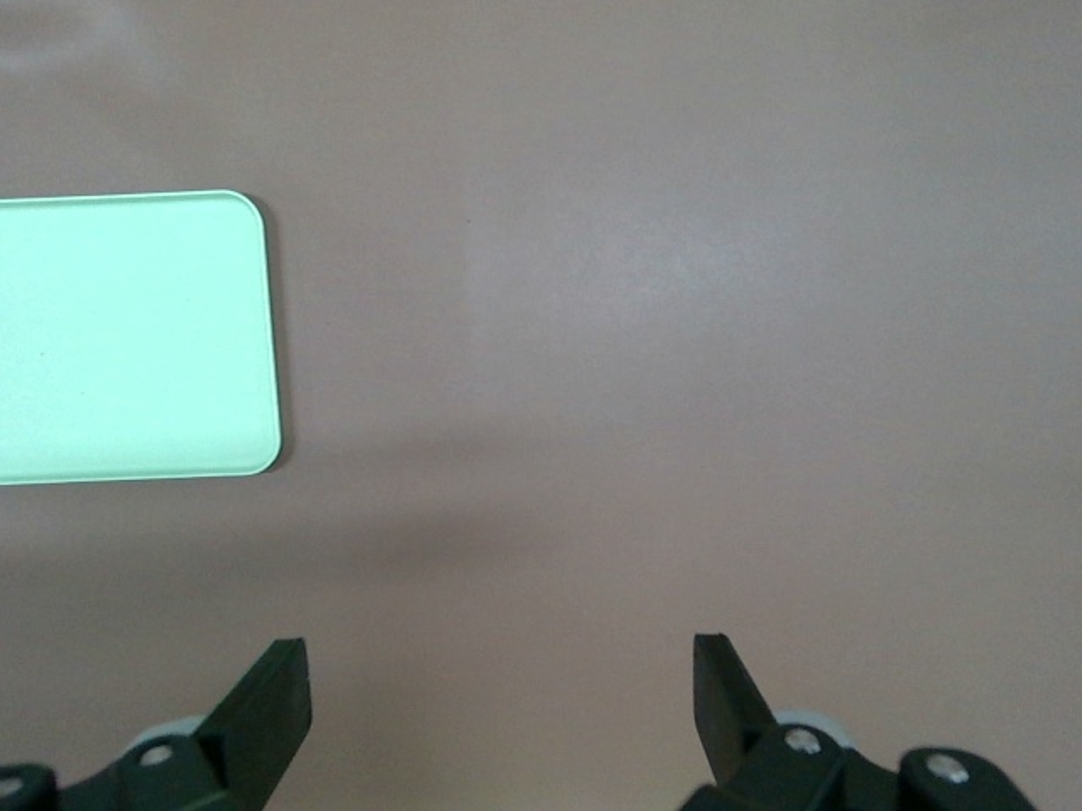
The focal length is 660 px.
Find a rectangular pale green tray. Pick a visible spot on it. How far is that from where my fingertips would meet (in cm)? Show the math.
Where the fingertips would meet: pixel (502, 646), depth ≈ 16.4 cm
Rectangular pale green tray: pixel (137, 342), depth ≈ 61.6 cm
Ahead = object depth − fingertip depth = 61.6 − 16.4 = 45.2 cm
Right of the fingertips ≈ -37.6 cm
Down from the fingertips ≈ -12.3 cm
Straight-line distance = √(ahead² + right² + down²) = √(45.2² + (-37.6)² + (-12.3)²) = 60.1 cm
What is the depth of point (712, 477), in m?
0.631
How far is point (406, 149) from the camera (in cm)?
59.9
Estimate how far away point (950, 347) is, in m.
0.615
